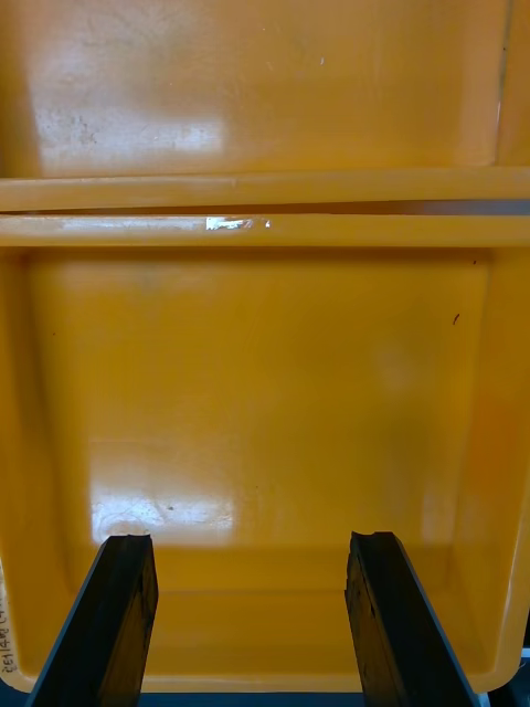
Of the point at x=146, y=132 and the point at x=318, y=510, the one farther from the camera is the point at x=318, y=510.
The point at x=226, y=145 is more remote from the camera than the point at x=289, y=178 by 5.6 cm.
